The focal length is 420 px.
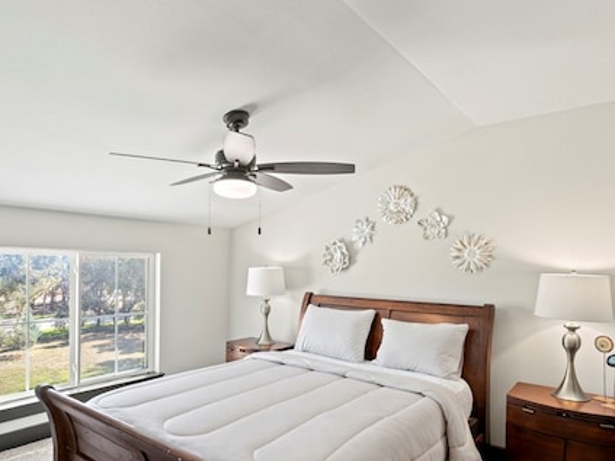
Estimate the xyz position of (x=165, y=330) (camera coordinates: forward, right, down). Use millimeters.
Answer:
(4525, -1592, 1120)

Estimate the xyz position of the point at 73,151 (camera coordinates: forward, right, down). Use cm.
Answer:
(270, -155, -52)

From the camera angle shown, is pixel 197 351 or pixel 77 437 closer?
pixel 77 437

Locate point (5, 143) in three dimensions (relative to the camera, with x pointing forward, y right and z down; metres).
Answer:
(2.43, -1.83, -0.53)

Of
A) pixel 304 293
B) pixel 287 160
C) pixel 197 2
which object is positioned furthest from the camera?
pixel 304 293

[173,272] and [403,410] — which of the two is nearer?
[403,410]

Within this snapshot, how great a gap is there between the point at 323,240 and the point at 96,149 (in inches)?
94.3

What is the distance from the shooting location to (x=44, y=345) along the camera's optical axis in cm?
360

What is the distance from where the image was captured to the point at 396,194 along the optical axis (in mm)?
3968

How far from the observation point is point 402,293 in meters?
3.90

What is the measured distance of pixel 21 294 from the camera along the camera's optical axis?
347cm

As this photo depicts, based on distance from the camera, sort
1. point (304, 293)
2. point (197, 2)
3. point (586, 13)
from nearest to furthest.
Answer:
point (197, 2) < point (586, 13) < point (304, 293)

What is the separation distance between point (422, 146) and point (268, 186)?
5.47 feet

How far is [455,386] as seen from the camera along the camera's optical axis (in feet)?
9.92

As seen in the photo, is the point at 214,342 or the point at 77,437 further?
the point at 214,342

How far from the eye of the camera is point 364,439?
1952 millimetres

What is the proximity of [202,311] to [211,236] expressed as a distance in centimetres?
93

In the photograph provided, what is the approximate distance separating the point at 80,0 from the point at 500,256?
3211 millimetres

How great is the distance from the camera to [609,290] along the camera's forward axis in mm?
2818

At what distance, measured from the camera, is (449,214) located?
3727mm

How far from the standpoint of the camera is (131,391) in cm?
246

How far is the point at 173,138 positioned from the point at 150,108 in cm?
38

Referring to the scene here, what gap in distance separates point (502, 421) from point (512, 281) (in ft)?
3.52
